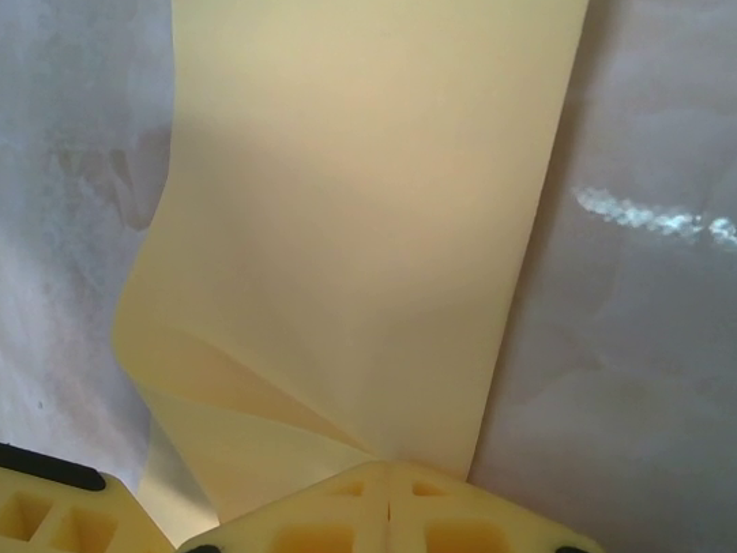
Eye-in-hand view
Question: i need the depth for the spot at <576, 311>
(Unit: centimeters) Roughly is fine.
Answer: ~7 cm

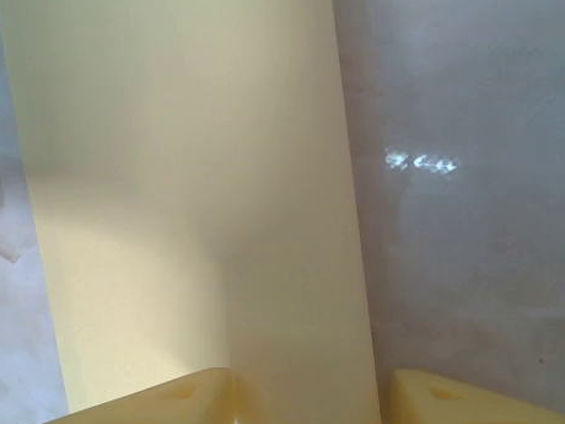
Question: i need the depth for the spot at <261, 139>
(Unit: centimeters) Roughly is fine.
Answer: ~9 cm

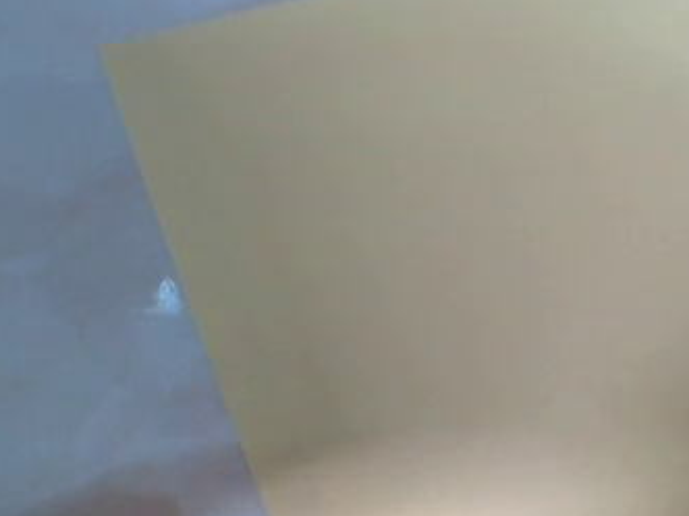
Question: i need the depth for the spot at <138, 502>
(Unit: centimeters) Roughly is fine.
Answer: ~11 cm

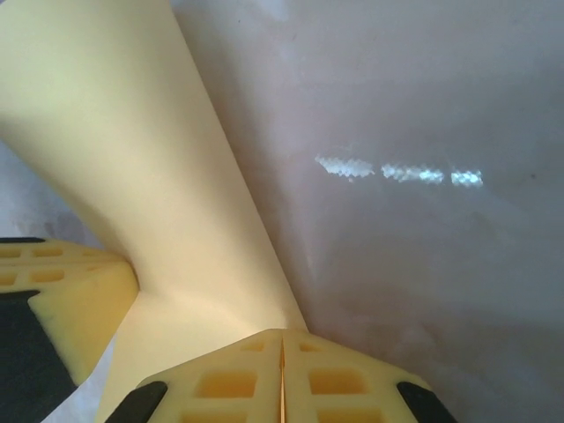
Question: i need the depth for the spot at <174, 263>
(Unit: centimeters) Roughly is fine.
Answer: ~12 cm

